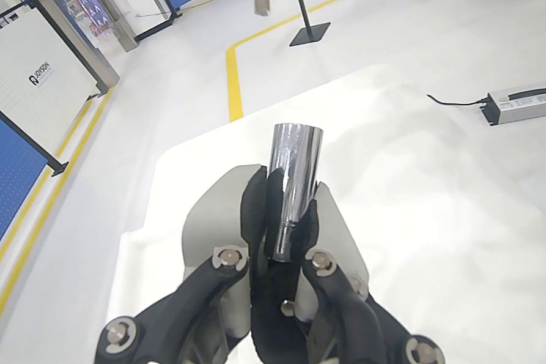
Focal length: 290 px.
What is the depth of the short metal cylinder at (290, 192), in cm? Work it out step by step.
True size ≈ 5.2 cm
Opposite edges: (282, 262), (298, 124)
Size in pixels = √((298 − 282)² + (262 − 124)²) = 139 px
Depth = focal length × true size / size in pixels = 290 × 5.2 / 139 = 10.8 cm
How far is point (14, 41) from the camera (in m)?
2.545
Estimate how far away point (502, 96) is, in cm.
116.6
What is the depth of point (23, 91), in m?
2.520
